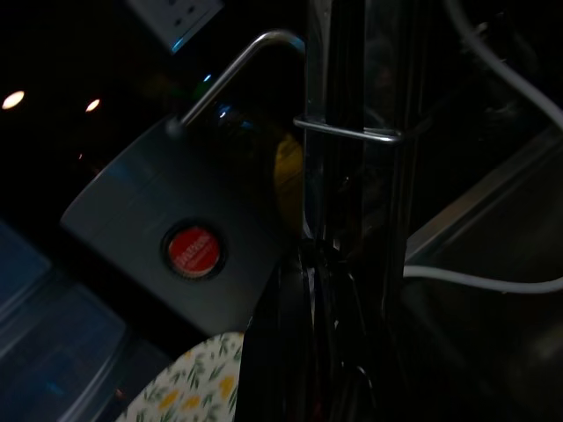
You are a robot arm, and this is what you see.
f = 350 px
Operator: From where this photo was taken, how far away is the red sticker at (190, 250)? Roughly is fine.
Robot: 27 centimetres
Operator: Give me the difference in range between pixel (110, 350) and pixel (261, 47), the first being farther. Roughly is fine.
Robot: 15 centimetres
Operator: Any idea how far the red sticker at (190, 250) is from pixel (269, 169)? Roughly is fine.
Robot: 18 centimetres
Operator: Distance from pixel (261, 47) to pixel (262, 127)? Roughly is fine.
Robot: 19 centimetres
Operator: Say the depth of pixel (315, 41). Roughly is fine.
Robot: 9 centimetres
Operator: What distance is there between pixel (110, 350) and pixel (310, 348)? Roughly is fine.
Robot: 37 centimetres
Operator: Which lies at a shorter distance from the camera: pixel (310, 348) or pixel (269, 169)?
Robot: pixel (310, 348)
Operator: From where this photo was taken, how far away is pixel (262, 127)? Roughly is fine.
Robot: 40 centimetres
